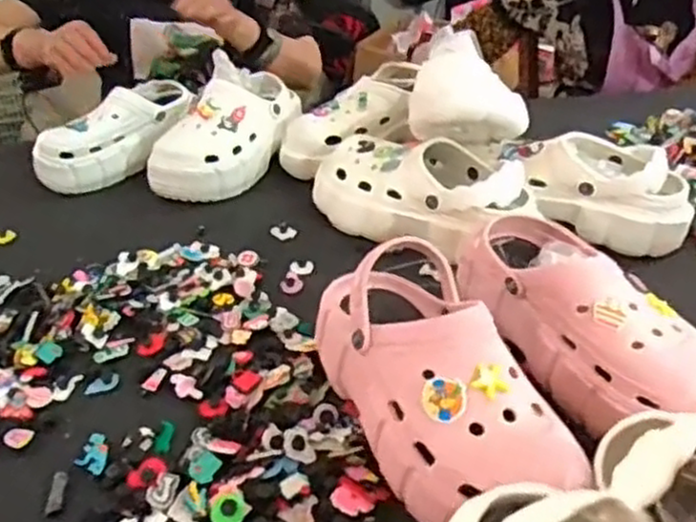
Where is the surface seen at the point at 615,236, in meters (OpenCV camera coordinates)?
(0.281, -0.028, 0.822)

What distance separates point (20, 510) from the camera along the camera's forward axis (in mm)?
538

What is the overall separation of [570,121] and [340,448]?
1.098 metres

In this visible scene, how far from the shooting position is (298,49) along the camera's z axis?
1.197 metres

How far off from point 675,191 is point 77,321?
622mm

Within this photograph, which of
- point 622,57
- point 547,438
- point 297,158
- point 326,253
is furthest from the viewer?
point 622,57

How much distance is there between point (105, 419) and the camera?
0.619m

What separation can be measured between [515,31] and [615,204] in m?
0.805

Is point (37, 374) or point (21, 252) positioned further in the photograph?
point (21, 252)

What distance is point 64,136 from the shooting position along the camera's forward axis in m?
0.901

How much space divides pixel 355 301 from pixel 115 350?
0.251m

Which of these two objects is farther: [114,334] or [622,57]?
[622,57]

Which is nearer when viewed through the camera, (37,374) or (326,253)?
(37,374)

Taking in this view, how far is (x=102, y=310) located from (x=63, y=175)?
0.276m

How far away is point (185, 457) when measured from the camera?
581 millimetres

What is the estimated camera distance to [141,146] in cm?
96.5

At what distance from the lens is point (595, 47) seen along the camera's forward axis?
141.1 cm

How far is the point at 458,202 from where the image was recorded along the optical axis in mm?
763

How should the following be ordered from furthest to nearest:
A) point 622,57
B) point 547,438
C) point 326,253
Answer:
1. point 622,57
2. point 326,253
3. point 547,438

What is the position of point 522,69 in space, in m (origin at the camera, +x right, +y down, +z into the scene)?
(0.363, -0.402, 1.568)

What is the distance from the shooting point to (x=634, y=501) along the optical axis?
432mm

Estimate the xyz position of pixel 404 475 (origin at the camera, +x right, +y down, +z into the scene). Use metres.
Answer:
(0.037, 0.144, 0.526)

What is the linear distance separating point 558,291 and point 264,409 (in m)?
0.255
